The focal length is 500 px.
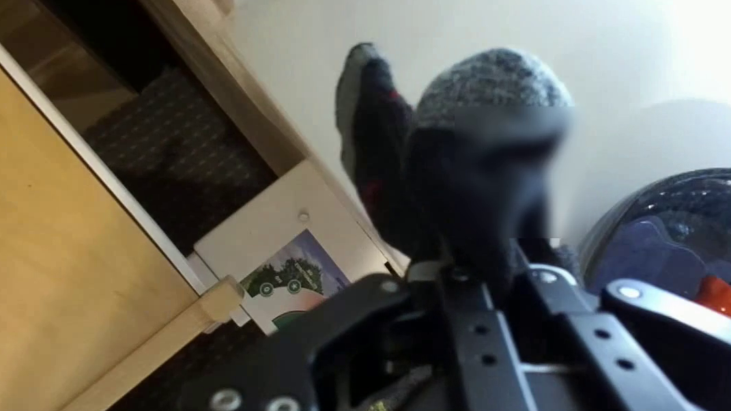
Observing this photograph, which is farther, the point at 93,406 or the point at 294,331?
the point at 93,406

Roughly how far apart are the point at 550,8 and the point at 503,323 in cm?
27.9

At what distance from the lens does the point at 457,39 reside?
1.008ft

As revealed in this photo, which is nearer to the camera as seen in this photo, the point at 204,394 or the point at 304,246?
the point at 204,394

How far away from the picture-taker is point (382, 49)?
11.77 inches

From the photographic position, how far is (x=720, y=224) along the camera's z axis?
1.021ft

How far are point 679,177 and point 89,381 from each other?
0.397m

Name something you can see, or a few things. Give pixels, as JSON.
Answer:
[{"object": "sock", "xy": [451, 161]}]

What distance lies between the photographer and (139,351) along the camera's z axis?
1.134ft

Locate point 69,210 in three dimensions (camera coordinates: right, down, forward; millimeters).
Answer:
(-195, 3, 340)

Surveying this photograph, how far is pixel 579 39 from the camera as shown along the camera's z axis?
1.043ft

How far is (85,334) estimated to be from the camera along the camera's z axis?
1.122ft

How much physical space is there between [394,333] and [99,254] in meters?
0.291

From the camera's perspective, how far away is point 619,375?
84 millimetres

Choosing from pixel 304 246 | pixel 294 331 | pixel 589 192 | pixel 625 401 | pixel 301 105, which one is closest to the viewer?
pixel 625 401

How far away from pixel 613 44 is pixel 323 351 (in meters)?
0.312

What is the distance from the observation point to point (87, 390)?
13.42 inches

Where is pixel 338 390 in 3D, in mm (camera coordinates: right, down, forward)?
(-5, 38, 103)
